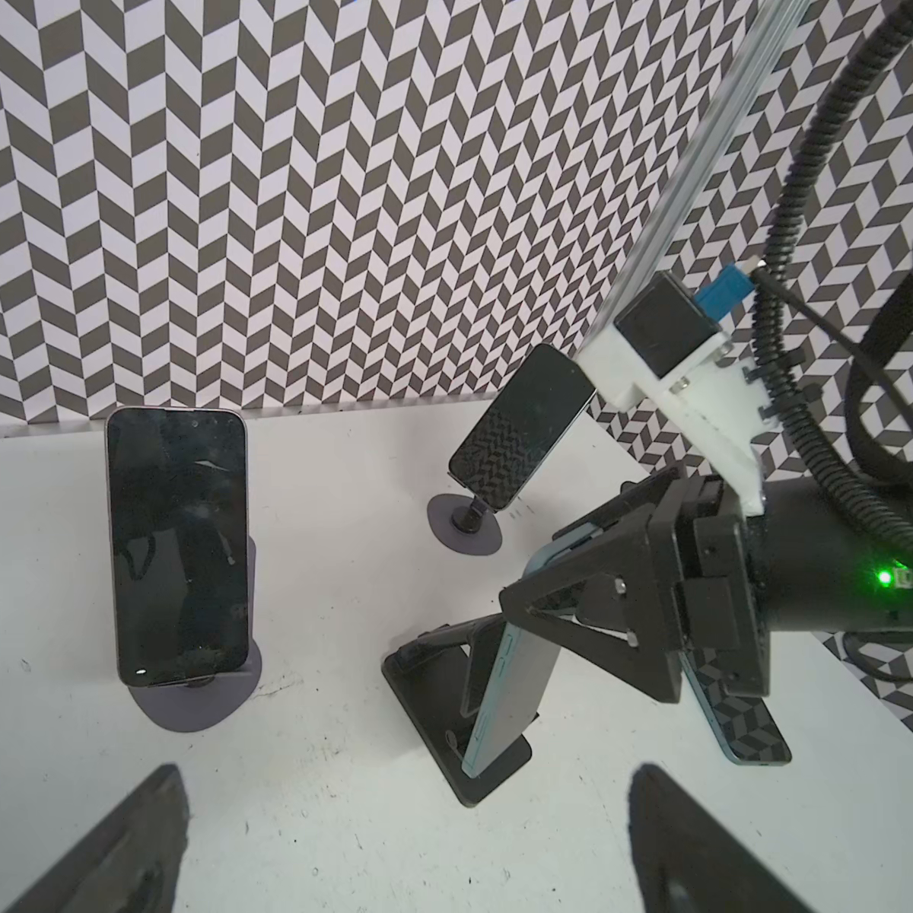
- What lateral correction lines the TCP up with the phone at (504, 695)? Use a full sentence.
- The left/right displacement of the phone at (504, 695) relative to the tool tip is 0.061 m to the right.
- What lateral correction lines the TCP up with the stand at (434, 695)? Use a full sentence.
- The left/right displacement of the stand at (434, 695) relative to the tool tip is 0.034 m to the right.
- Going 0.09 m along the direction the fingers point: short of the phone at (504, 695) still? Write 1 for yes and 0 for no.
- 1
